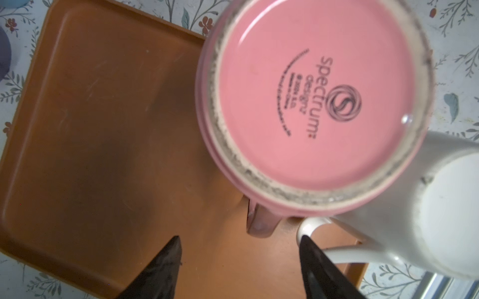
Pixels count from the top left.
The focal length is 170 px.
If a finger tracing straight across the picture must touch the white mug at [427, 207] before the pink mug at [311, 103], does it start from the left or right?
right
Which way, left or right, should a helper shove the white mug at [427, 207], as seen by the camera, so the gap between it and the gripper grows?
right
